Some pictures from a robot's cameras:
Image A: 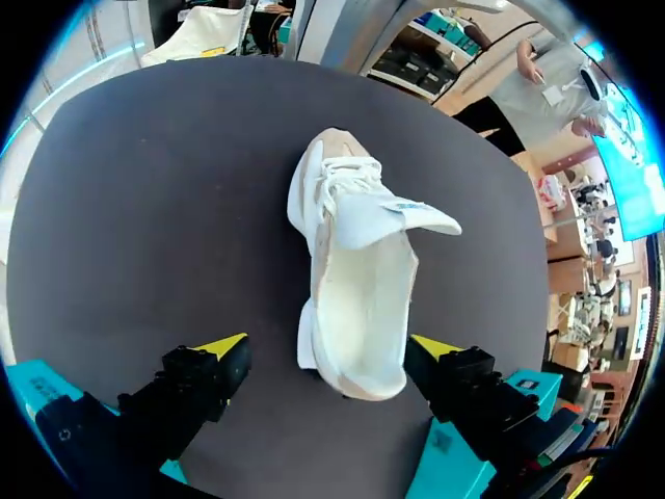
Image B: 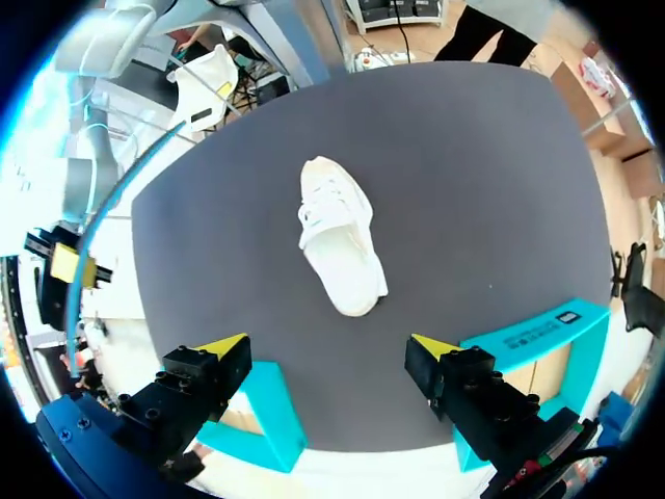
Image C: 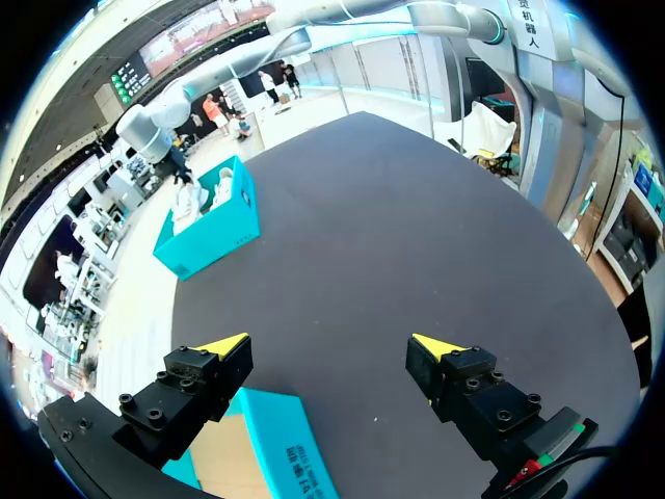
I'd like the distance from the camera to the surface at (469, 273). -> About 333 mm
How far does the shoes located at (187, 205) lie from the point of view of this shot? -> About 547 mm
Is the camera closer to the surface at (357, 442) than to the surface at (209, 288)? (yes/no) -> Yes
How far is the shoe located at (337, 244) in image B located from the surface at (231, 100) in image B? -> About 1688 mm
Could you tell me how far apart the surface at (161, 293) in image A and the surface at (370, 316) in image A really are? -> About 230 mm
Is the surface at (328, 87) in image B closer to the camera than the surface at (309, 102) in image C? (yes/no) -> Yes
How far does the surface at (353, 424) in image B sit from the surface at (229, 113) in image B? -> About 1836 mm
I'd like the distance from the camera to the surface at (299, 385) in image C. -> About 307 mm
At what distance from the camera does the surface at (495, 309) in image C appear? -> About 279 mm
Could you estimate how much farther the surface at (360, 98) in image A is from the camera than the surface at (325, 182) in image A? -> About 163 mm
